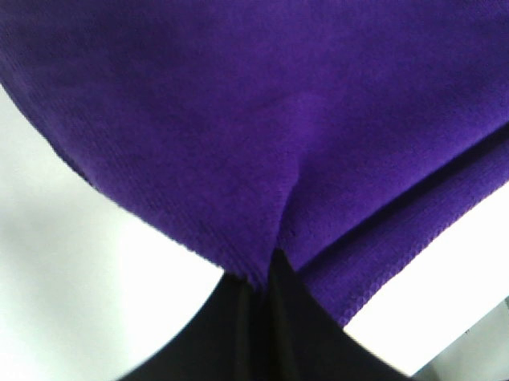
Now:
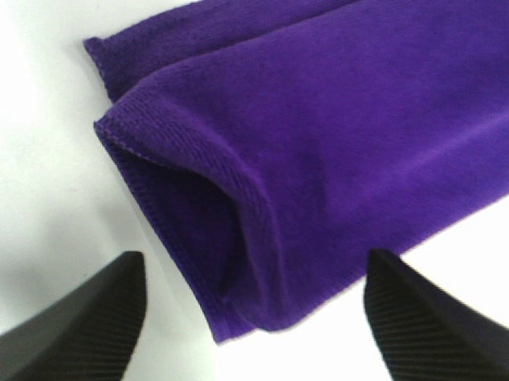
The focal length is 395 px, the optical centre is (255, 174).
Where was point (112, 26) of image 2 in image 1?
out of view
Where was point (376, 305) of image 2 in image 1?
on the gripper
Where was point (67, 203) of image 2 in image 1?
out of view
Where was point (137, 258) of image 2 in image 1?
on the gripper
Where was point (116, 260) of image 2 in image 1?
on the gripper
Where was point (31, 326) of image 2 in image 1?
on the gripper
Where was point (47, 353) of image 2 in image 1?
on the gripper
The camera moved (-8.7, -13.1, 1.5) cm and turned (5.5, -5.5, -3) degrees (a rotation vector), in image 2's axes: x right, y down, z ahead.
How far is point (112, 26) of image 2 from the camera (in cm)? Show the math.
Match in image 1: out of view, so can't triangulate
Depth ≈ 14.5 cm
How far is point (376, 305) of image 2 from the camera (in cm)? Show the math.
Match in image 1: it moves with the camera, so can't triangulate
Depth ≈ 11.2 cm
